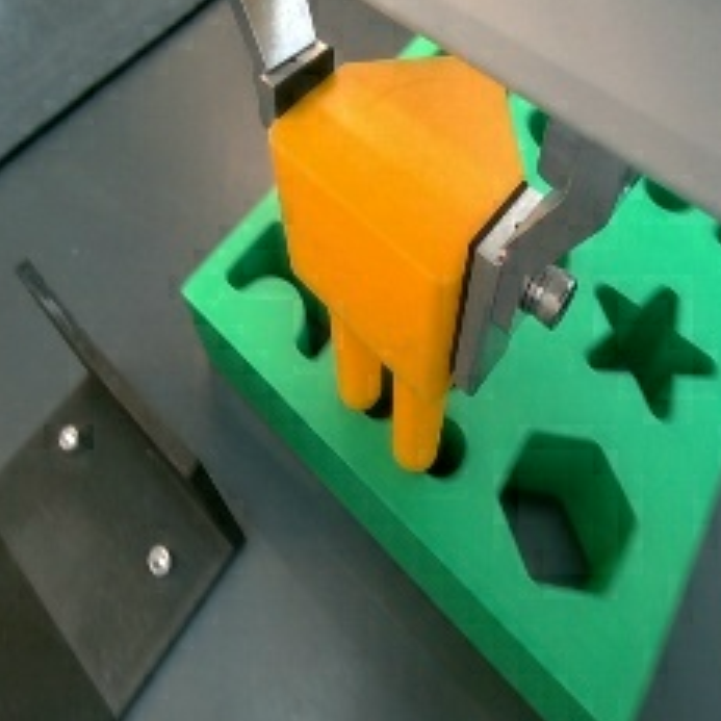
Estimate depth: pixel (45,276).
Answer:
Seen from the camera, pixel (45,276) lies at a depth of 310 millimetres.
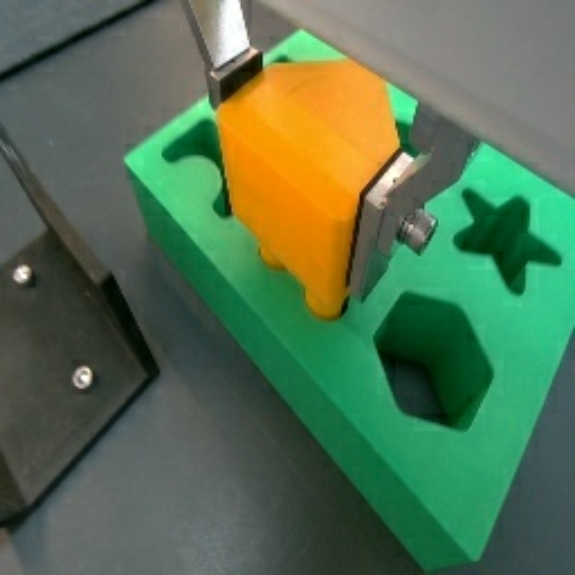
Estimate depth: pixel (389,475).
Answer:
Seen from the camera, pixel (389,475) lies at a depth of 139 millimetres.
